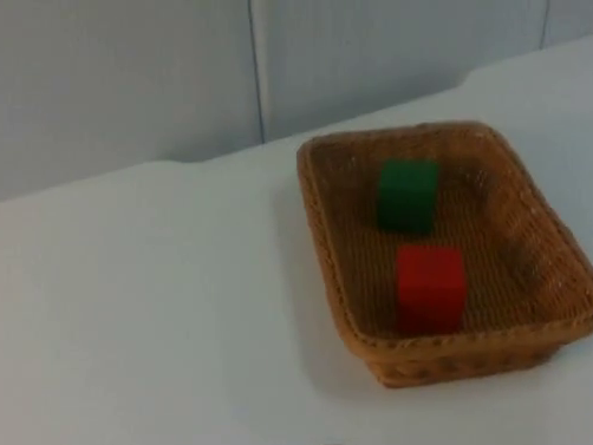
Input: Placing ten identical items end to end, which would make the longer row: ten of the green cube at <406, 195> or the basket at <538, 298>?
Output: the basket
Input: If x were measured leftward from the right edge, which of the green cube at <406, 195> and the image centre would have the higher x, the object or the centre?
Output: the centre
Input: To shove the red cube at <430, 276> toward the middle of the image, which side of it do you press on, left or right?
Output: right
Input: With x increasing rightward, is the step dx from the red cube at <430, 276> to the image centre positive?
Output: no
